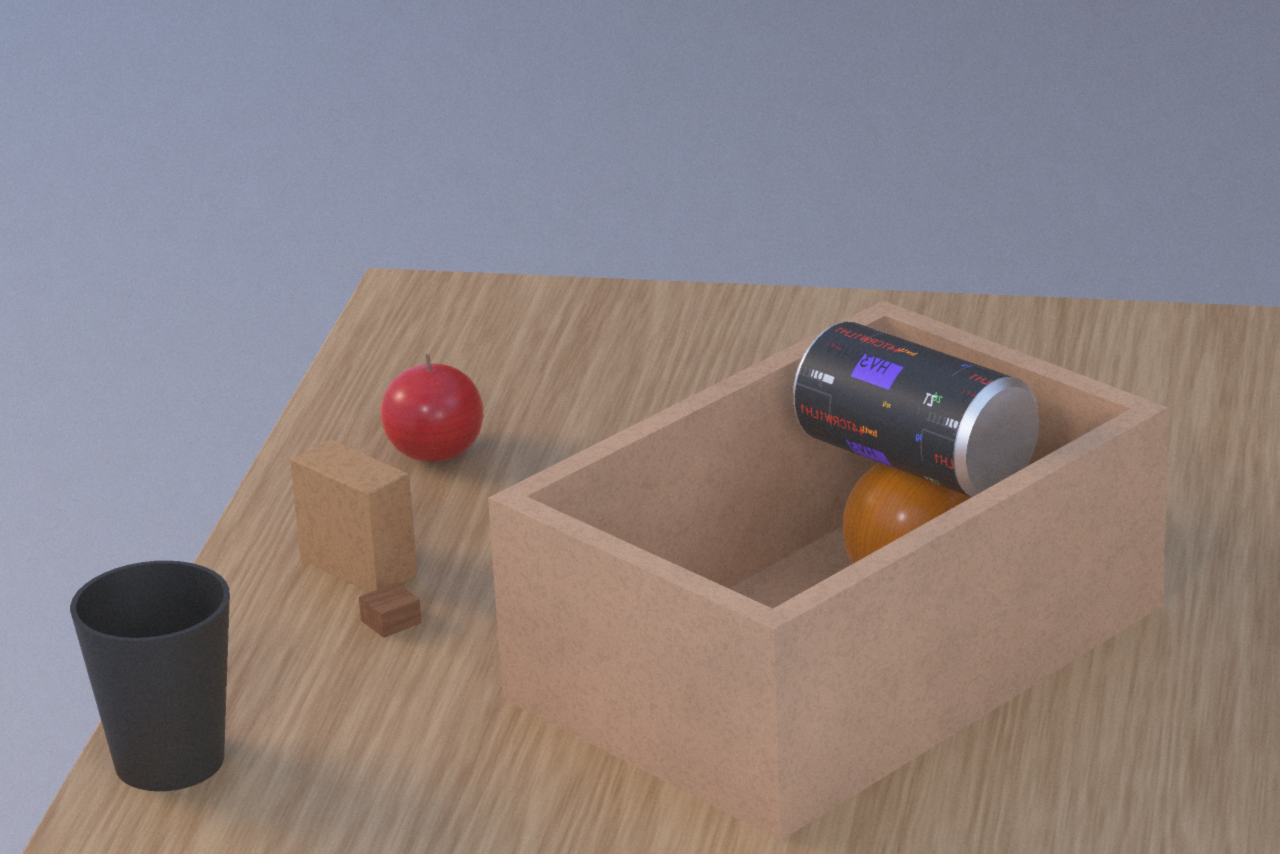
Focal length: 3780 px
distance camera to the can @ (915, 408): 196 cm
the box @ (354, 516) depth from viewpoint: 207 cm
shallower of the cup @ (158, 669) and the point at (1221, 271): the cup @ (158, 669)
